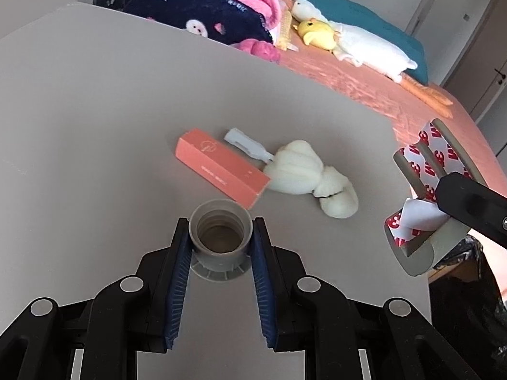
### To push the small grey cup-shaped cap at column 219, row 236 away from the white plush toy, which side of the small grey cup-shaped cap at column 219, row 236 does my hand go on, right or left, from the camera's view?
right

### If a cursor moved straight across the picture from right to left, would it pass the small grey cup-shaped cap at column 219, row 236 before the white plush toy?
no

